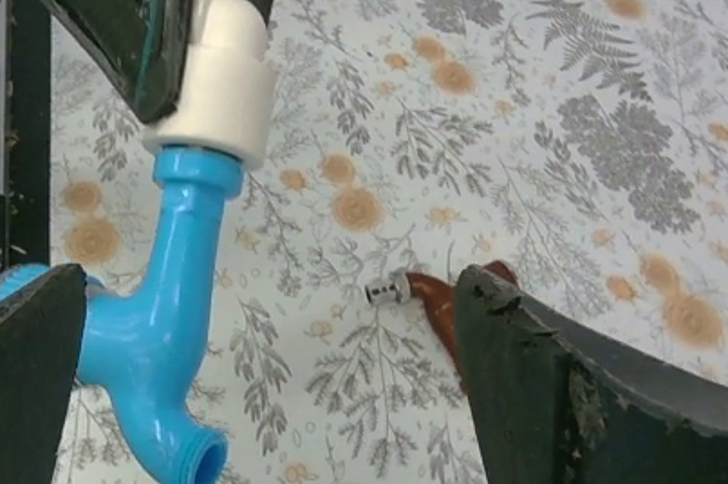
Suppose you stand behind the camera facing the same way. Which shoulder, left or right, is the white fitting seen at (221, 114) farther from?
Right
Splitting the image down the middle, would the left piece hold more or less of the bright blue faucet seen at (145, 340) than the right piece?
More
